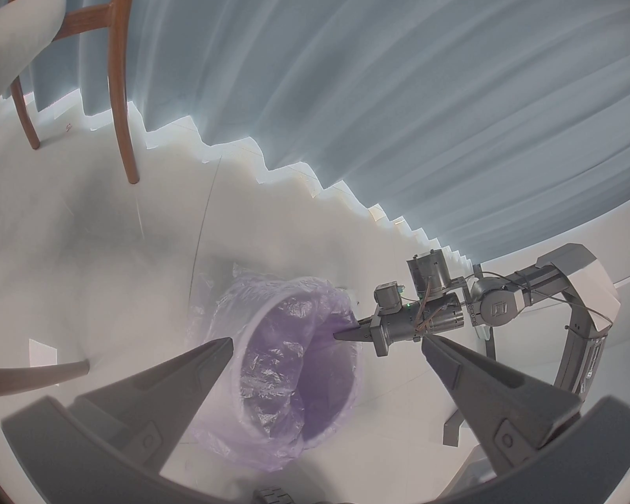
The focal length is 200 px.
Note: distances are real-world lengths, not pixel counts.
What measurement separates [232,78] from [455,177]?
2.600 feet

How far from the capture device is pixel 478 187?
2.346 ft

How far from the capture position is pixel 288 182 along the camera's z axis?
0.669m

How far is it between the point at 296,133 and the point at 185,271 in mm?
425

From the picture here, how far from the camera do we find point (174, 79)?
0.315 meters

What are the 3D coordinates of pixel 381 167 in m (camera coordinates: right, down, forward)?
(0.243, -0.307, 0.684)

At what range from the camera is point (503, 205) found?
78.5cm

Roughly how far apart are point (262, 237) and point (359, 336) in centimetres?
36.9

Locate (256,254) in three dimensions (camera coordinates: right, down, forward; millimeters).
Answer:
(-156, 7, 530)

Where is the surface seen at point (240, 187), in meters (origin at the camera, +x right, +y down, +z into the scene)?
(-0.217, -0.186, 0.556)

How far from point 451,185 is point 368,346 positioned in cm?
68.7

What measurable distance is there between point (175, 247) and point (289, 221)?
1.095 feet

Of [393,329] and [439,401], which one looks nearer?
[393,329]

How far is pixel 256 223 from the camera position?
0.556 metres

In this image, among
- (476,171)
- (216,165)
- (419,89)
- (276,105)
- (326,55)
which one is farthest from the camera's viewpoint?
(476,171)

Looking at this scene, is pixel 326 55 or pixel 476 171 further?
pixel 476 171

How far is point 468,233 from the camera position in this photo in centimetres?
107.3

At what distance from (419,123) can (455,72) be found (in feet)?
0.529

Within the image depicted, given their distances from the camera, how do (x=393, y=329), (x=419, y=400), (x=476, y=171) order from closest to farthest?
1. (x=393, y=329)
2. (x=476, y=171)
3. (x=419, y=400)

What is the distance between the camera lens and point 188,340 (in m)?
0.376

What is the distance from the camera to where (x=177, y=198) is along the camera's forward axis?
1.445ft

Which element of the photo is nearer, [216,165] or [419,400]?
[216,165]

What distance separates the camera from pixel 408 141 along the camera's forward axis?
577 mm
